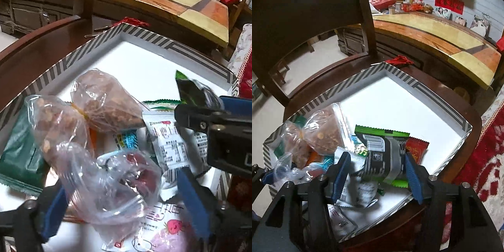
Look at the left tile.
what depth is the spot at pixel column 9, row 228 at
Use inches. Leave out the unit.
2.3
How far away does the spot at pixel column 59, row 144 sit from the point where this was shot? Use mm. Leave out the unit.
110
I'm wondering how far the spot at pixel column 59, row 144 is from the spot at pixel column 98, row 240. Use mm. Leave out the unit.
90
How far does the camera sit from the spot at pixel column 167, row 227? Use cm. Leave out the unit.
12.1
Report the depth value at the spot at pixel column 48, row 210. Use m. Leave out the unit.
0.072
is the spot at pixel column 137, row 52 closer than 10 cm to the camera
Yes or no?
no
